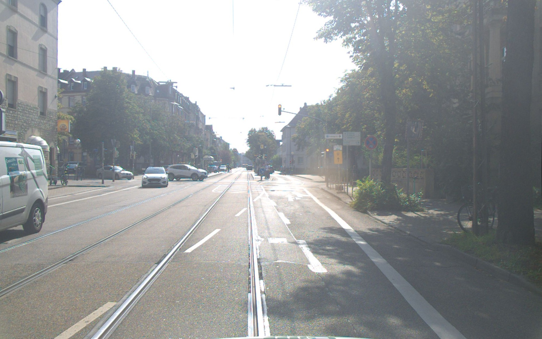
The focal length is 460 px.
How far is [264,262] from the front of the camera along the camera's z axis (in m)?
7.36

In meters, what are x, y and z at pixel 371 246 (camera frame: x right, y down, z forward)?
(1.96, 1.55, 9.27)

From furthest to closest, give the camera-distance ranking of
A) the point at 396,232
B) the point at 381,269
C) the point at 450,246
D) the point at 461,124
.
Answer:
the point at 461,124 > the point at 396,232 > the point at 450,246 > the point at 381,269

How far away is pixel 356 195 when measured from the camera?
19335 millimetres

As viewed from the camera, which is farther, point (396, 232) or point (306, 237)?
point (396, 232)

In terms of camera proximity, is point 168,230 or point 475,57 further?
point 168,230

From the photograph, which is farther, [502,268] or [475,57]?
[475,57]

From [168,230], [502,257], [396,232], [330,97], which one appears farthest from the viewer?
[330,97]

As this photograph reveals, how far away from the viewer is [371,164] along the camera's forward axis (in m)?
32.4

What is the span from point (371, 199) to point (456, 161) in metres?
4.31

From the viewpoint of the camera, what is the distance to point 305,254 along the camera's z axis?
7978mm

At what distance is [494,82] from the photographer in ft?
80.8

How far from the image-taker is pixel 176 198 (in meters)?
21.8

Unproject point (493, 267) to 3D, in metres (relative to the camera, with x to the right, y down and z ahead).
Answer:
(3.58, 1.58, 7.49)

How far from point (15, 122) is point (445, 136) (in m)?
29.9

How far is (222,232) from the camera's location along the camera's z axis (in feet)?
35.0

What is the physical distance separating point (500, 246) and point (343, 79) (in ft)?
130

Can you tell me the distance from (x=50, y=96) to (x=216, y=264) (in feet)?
124

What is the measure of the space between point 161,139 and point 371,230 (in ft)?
233

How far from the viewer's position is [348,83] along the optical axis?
152ft

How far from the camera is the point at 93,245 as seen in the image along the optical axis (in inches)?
348

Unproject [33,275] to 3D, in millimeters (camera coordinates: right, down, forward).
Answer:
(-3461, 1482, 6523)

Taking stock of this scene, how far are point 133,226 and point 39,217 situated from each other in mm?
2236
